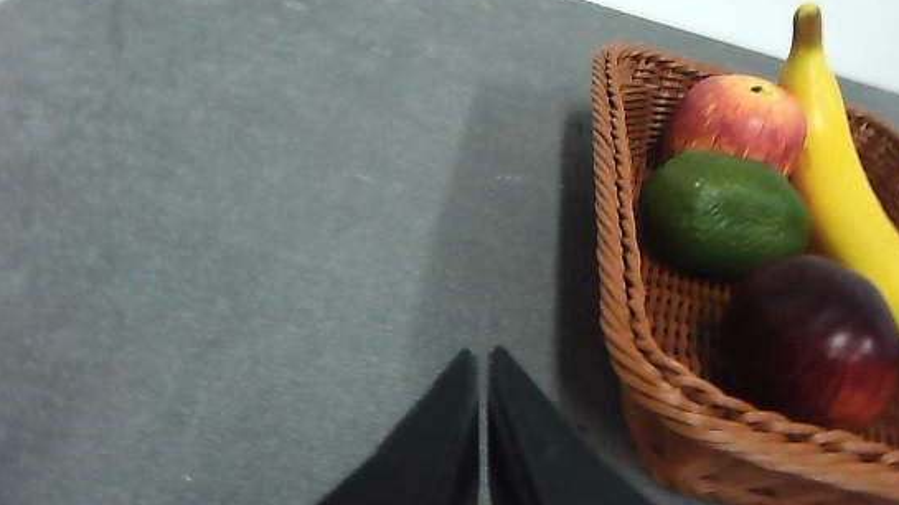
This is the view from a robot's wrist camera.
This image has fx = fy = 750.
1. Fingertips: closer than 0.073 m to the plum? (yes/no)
No
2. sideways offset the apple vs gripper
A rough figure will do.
0.13 m right
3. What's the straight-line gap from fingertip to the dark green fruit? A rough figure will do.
0.23 m
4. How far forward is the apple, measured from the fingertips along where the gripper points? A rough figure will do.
0.26 m
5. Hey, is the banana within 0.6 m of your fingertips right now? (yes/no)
Yes
